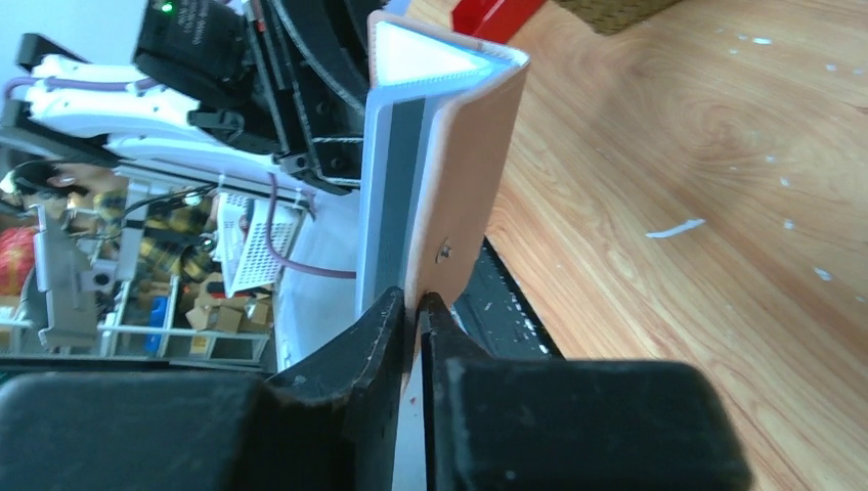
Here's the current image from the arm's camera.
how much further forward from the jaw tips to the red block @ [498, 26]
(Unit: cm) 33.2
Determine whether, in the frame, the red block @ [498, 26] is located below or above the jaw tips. above
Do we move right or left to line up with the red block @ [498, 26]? right
